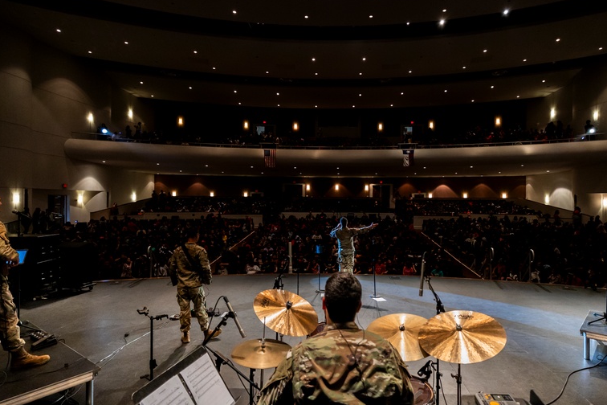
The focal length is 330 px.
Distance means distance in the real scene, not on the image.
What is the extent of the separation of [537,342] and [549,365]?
2.39ft

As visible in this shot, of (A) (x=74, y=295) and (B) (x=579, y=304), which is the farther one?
(A) (x=74, y=295)

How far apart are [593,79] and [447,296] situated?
52.7 feet

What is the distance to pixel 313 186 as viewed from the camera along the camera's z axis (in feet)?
88.8

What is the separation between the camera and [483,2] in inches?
460

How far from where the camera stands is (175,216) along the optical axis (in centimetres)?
1891

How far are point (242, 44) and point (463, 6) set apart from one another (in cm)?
927

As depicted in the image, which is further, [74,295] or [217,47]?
[217,47]

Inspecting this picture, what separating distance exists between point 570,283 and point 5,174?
19.0 m

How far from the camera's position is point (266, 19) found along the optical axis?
13909 millimetres

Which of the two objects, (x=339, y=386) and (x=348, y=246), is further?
(x=348, y=246)

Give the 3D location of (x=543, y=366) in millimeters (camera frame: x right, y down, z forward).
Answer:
(3138, 2136, 4138)

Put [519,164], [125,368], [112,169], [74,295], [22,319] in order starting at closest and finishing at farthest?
1. [125,368]
2. [22,319]
3. [74,295]
4. [519,164]
5. [112,169]

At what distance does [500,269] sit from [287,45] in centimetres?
1248

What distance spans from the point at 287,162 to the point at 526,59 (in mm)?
13263

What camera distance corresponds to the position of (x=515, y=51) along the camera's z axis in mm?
14343

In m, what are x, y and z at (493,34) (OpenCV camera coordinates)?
(7.82, -6.91, 13.02)

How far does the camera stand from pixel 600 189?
15137mm

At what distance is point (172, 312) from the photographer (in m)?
6.73

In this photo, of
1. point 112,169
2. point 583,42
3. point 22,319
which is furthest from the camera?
point 112,169

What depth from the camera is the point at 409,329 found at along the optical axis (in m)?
2.63

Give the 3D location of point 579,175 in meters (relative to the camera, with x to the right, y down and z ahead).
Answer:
(15.02, -1.45, 16.92)

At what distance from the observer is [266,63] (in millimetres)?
17142
